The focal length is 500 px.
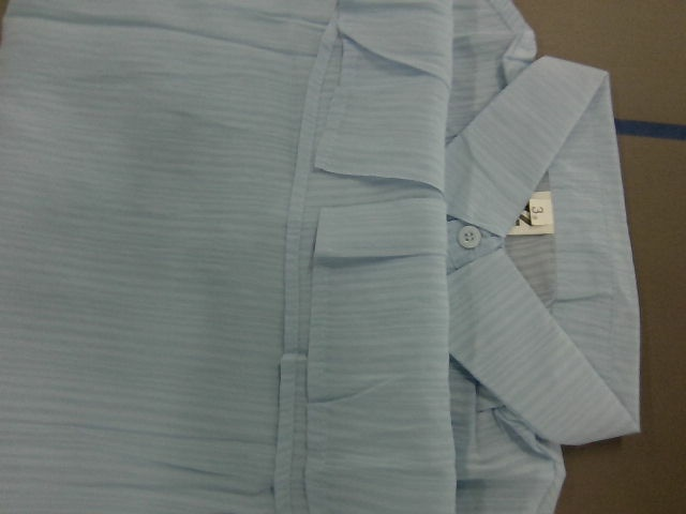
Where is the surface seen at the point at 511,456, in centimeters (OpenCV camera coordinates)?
(8.1, 9.8, 24.0)

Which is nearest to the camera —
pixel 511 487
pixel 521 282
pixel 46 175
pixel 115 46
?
pixel 511 487

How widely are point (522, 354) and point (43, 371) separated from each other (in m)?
0.245

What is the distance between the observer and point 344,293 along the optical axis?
0.263m

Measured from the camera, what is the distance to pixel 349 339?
0.257 meters

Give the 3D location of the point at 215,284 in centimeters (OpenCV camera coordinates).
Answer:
(-6.9, 1.6, 26.6)

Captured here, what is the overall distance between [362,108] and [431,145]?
1.85 inches

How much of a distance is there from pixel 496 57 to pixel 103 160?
0.241 m

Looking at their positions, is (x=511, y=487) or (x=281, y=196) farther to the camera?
(x=281, y=196)

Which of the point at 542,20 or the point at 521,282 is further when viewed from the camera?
the point at 542,20

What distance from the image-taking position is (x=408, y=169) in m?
0.274

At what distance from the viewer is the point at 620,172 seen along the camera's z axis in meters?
0.279

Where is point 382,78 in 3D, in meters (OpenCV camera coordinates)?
(0.023, -0.106, 0.297)

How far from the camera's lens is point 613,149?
281mm

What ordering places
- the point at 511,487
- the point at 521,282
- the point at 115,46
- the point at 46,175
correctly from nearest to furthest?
the point at 511,487 < the point at 521,282 < the point at 46,175 < the point at 115,46

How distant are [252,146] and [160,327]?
0.371 ft

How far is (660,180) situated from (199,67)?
277 mm

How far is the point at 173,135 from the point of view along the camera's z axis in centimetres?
29.0

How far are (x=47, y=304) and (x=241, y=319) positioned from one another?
0.105 metres

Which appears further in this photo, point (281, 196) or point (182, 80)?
point (182, 80)

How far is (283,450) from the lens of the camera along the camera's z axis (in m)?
0.245

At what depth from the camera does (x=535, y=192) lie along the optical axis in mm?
275

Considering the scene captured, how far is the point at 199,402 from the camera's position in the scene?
0.251m
